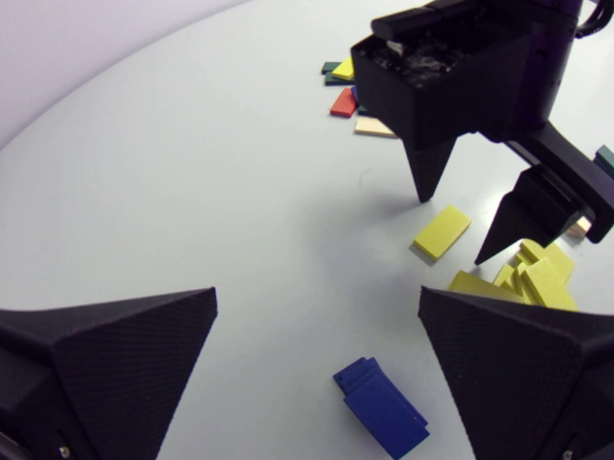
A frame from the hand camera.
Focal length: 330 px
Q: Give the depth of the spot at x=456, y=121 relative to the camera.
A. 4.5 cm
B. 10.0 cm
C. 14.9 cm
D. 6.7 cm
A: B
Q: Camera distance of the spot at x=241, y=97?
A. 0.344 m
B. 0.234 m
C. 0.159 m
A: A
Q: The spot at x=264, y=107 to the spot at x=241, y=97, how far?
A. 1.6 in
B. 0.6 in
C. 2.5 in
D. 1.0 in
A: A
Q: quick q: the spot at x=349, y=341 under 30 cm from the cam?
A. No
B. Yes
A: B
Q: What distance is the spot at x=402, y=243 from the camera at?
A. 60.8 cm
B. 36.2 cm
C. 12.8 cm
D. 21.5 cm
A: D
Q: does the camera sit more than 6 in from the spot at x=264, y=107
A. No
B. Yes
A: B
